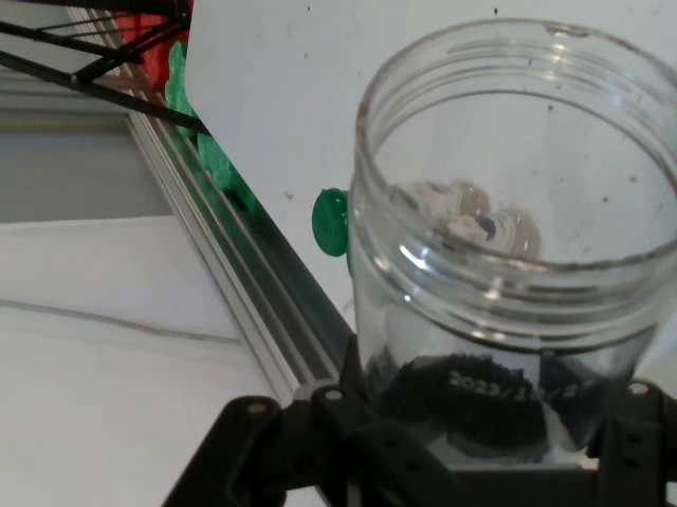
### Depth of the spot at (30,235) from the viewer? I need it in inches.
31.5 in

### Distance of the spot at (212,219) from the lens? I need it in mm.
819 mm

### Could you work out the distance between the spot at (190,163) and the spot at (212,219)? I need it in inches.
5.4 in

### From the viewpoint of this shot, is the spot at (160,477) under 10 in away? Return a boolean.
False

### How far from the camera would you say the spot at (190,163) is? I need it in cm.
91.5 cm

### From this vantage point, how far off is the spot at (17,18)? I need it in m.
1.159 m

